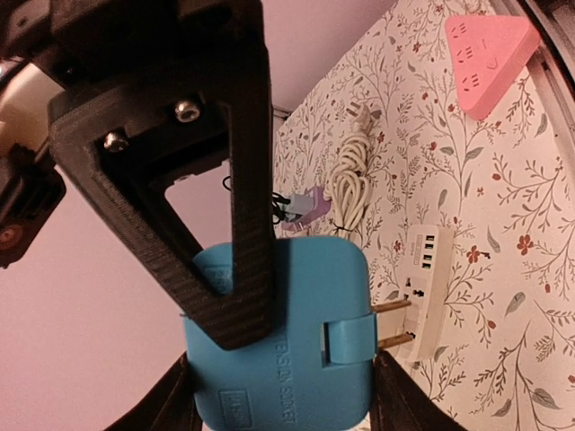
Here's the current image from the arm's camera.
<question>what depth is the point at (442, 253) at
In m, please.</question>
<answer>I'd estimate 0.31m.</answer>
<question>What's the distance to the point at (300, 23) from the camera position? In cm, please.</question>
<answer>About 61cm.</answer>
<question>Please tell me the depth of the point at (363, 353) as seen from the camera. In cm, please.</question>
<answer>It's about 8cm away.</answer>
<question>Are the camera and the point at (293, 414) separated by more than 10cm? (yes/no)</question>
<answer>No</answer>
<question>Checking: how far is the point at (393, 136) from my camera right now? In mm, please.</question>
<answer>It's roughly 441mm from the lens.</answer>
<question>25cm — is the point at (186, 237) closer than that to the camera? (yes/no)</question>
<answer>Yes</answer>
